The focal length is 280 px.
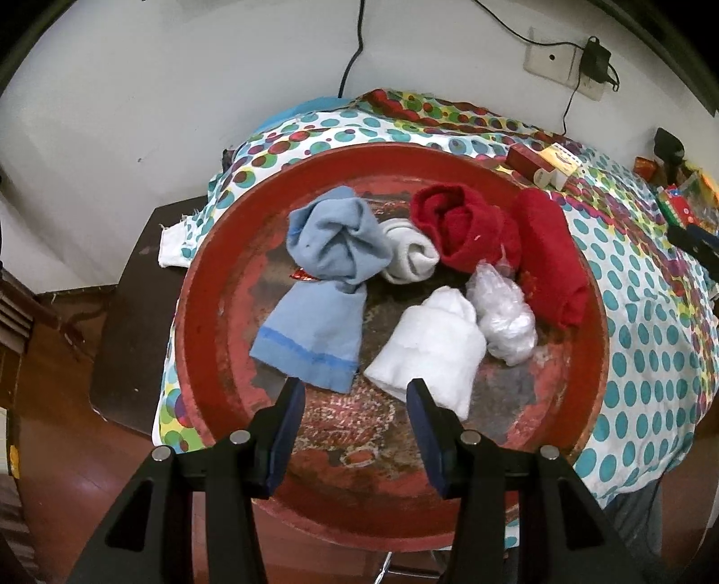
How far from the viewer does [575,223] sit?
237 millimetres

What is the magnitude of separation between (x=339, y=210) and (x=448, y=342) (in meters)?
0.091

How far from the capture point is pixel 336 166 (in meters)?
0.250

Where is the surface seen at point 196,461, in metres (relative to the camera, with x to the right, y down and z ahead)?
(-0.050, 0.048, 0.067)

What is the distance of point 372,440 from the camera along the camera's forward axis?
162 millimetres

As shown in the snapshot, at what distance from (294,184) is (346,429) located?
22.0cm

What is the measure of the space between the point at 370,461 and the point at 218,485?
0.402ft

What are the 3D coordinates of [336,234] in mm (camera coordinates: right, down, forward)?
(-10, -42, 148)

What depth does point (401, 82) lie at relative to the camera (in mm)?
310

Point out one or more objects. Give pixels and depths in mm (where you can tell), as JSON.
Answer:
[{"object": "red tray", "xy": [211, 288], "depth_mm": 203}, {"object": "light blue sock", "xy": [328, 279], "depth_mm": 166}, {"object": "polka-dot tablecloth", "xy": [652, 360]}, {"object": "crumpled clear plastic bag", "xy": [503, 315]}]

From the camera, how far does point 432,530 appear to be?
0.107m

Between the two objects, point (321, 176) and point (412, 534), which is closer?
point (412, 534)

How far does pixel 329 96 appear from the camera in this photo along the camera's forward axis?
334 millimetres

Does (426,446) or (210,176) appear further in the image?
(210,176)

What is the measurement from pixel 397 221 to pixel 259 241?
0.430 feet

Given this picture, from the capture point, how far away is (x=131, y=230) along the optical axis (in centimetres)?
59.4

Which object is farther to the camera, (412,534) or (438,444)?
(412,534)

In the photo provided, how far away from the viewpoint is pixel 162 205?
524 millimetres
